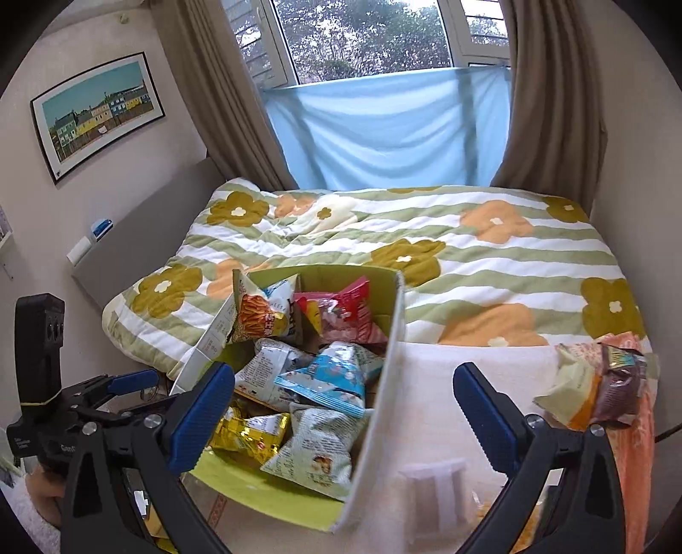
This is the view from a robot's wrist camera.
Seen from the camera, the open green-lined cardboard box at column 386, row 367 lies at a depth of 23.6 centimetres.
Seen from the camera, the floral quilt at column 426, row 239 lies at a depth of 85.8 centimetres.
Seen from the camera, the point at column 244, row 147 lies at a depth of 125.1 centimetres.
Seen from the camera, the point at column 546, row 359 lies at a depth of 30.1 centimetres.
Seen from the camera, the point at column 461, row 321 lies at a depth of 59.8 centimetres.
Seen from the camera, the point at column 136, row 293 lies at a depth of 81.7 centimetres.
